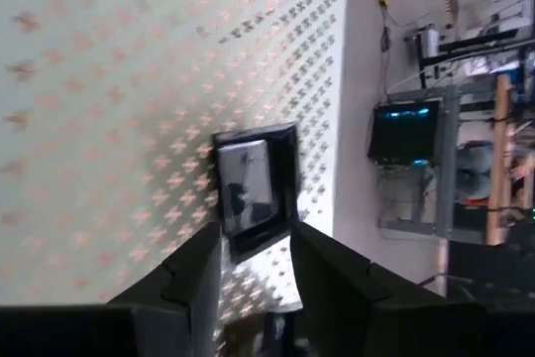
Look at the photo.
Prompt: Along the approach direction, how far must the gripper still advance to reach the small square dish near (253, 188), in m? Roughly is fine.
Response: 0.06 m

